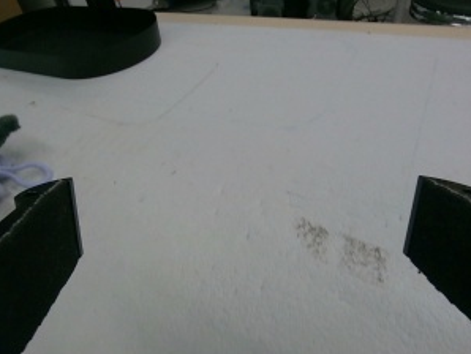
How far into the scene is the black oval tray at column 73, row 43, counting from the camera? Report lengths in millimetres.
503 millimetres
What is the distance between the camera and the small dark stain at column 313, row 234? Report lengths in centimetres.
19.4 centimetres
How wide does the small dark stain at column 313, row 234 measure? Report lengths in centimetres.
1.7 centimetres
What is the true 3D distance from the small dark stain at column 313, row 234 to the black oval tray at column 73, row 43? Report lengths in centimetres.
46.2 centimetres
